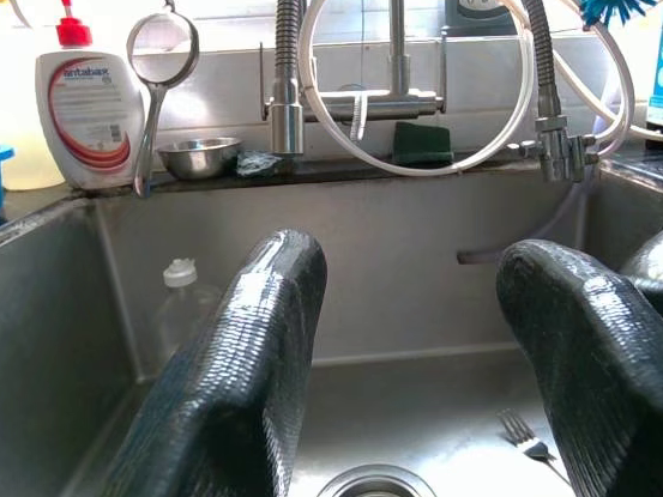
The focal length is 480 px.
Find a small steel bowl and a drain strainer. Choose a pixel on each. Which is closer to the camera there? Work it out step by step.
Small steel bowl: at (208, 157), depth ≈ 47.7 cm
Drain strainer: at (365, 489), depth ≈ 39.7 cm
Comparison: 39.7 < 47.7
Answer: drain strainer
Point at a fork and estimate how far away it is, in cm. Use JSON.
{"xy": [519, 435], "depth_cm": 44.1}
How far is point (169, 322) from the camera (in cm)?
44.4
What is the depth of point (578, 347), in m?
0.070
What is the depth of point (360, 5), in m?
0.495
